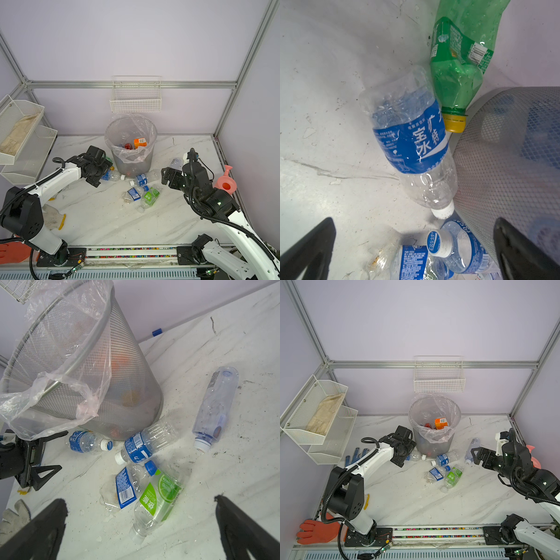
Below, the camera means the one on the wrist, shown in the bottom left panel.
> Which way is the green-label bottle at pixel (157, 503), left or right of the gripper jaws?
right
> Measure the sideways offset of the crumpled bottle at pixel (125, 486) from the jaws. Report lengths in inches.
1.1 inches left
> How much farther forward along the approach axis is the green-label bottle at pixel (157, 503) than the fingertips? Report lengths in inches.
5.4 inches
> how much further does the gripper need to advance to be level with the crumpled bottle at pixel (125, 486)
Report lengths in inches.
7.9 inches
